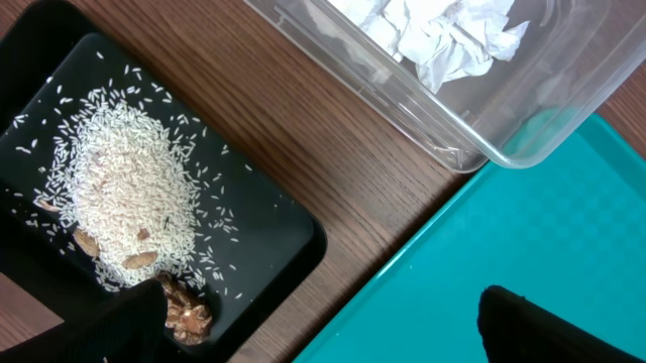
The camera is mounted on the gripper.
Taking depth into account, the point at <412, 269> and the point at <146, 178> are 9.5 inches apart.
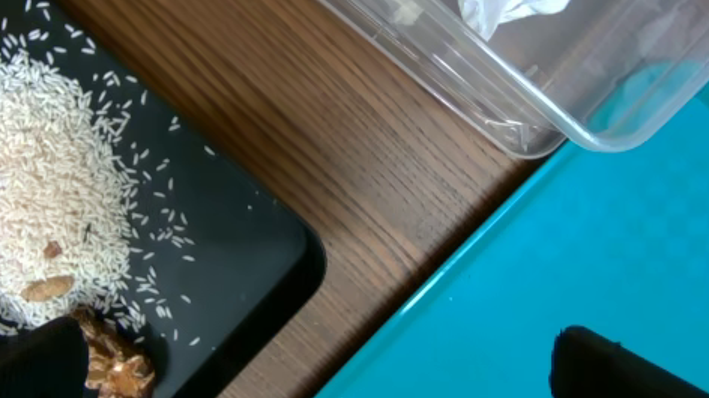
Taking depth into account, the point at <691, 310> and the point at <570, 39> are 7.2 inches apart.
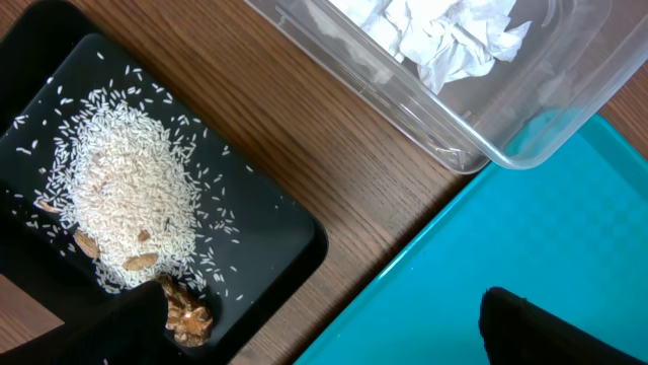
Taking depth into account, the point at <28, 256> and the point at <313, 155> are 9.8 inches apart.
